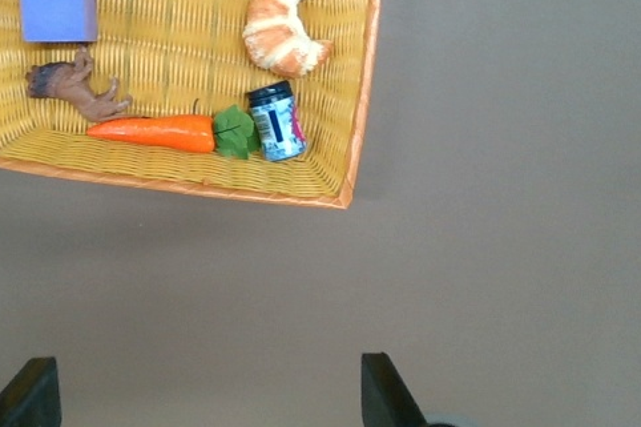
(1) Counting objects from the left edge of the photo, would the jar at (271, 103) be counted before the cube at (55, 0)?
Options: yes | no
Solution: no
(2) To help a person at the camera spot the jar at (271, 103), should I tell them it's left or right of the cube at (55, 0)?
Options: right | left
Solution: right
